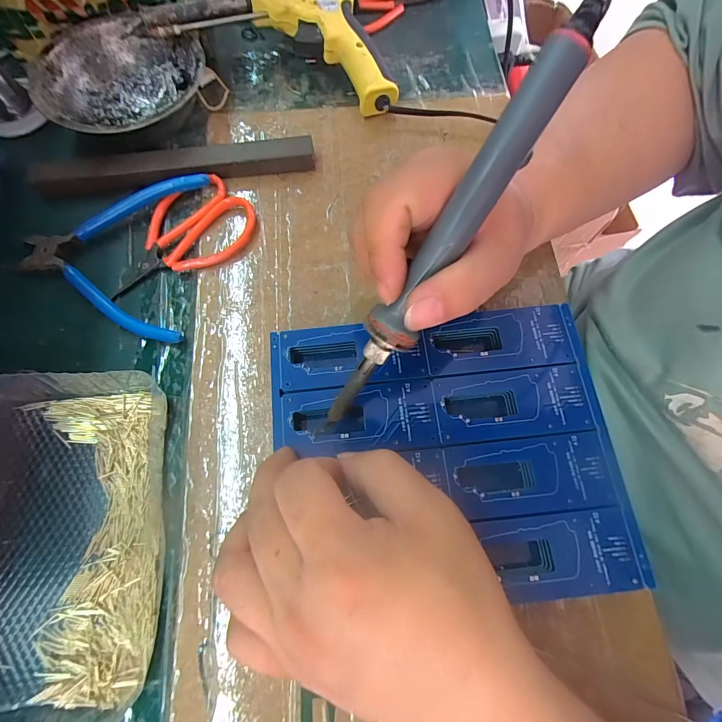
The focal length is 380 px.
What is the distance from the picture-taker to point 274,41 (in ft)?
1.15

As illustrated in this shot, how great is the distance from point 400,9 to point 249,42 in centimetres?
14.6

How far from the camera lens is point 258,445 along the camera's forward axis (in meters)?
0.24

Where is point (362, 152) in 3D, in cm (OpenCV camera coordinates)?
(0.1, -16.9, 30.9)

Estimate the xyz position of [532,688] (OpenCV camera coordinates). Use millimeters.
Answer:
(59, 112, 131)

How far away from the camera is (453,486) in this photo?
0.695 feet

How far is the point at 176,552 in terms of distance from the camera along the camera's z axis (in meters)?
0.22

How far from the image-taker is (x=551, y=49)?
140 mm

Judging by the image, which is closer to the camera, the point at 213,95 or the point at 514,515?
the point at 514,515

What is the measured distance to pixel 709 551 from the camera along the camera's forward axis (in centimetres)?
21.9

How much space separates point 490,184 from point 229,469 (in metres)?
0.21

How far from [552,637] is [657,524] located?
100 mm

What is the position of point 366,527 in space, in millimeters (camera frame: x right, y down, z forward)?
(2, 63, 144)

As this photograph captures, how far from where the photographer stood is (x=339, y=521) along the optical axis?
141mm

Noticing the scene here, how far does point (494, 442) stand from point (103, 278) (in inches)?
11.47

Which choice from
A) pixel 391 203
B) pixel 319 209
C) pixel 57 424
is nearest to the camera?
pixel 391 203

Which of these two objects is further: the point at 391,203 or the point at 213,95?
the point at 213,95

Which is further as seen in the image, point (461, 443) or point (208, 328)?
point (208, 328)

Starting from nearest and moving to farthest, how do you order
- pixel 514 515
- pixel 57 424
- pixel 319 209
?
pixel 514 515, pixel 57 424, pixel 319 209

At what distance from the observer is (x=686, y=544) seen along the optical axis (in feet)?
0.74

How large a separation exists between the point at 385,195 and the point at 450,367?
114 millimetres

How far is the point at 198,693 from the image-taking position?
0.643 feet

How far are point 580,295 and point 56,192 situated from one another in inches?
17.84
